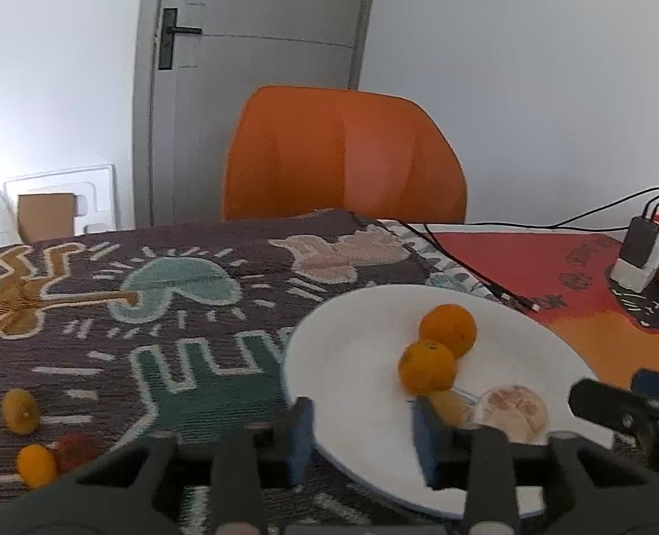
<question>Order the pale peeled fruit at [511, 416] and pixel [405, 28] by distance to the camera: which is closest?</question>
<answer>pale peeled fruit at [511, 416]</answer>
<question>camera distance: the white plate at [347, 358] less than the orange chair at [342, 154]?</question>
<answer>Yes.</answer>
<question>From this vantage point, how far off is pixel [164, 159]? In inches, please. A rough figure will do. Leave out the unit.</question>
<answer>61</answer>
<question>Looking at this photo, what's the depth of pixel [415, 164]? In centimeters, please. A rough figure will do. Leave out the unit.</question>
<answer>83</answer>
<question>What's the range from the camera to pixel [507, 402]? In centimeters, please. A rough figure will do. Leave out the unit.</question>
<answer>24</answer>
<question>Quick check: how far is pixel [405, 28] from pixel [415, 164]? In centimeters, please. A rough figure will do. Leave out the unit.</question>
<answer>84</answer>
